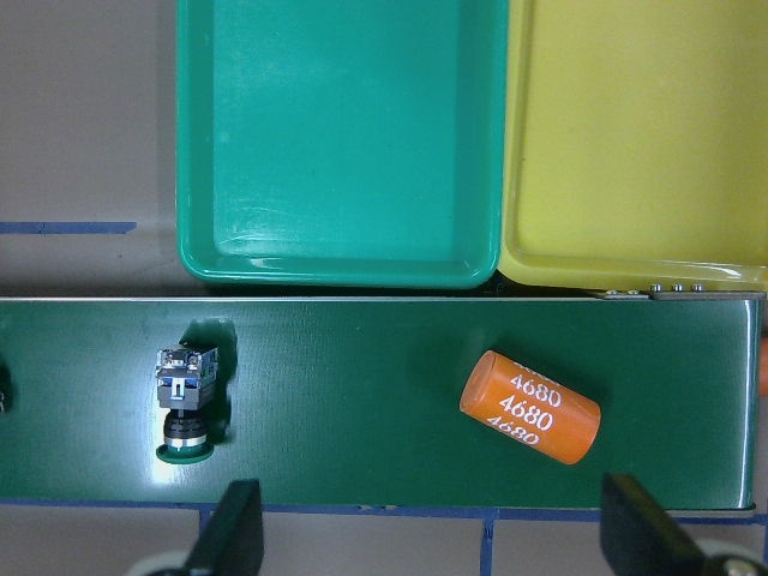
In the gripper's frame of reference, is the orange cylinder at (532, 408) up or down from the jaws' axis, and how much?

Down by 1.7 inches.

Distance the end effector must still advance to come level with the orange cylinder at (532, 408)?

7.9 inches.

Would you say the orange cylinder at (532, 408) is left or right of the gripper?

Right.

